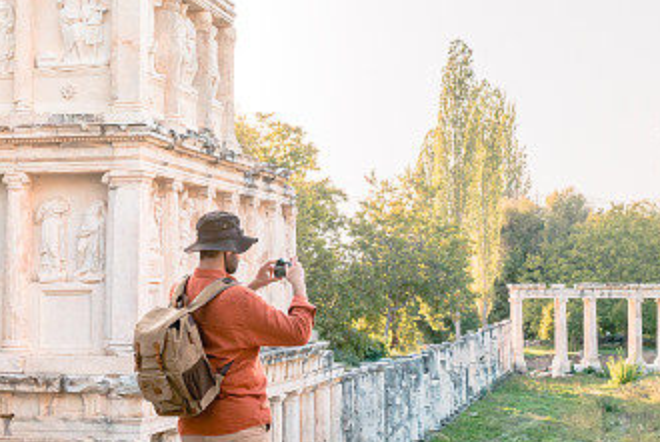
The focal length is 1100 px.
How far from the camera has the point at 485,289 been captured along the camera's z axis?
39.7 m

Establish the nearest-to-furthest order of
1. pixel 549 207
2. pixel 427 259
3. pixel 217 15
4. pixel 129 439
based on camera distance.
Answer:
pixel 129 439, pixel 217 15, pixel 427 259, pixel 549 207

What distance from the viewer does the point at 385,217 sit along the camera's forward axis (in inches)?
1176

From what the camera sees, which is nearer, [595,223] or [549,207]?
[595,223]

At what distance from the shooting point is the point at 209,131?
12948 millimetres

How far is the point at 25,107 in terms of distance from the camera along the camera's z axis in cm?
1109

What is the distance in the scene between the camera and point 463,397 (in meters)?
31.1

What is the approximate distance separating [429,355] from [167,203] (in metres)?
15.4

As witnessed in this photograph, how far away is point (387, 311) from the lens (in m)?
29.6

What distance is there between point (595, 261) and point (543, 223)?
9.15m

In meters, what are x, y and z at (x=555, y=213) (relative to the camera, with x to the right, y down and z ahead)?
(11.50, -0.42, 56.11)

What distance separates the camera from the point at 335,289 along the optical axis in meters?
27.5

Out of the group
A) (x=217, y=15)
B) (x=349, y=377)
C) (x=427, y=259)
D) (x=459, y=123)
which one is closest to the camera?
(x=217, y=15)

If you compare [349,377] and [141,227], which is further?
[349,377]

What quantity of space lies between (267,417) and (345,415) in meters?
13.1

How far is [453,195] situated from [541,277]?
33.6ft

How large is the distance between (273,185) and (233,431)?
9.82m

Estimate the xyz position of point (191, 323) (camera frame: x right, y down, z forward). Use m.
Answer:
(-0.63, 0.46, 5.10)

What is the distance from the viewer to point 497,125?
128ft

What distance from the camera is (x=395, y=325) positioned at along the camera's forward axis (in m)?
31.1

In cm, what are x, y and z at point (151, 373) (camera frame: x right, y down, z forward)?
(-81, 69, 509)

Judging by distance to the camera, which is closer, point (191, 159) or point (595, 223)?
point (191, 159)

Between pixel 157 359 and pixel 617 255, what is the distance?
4162 cm
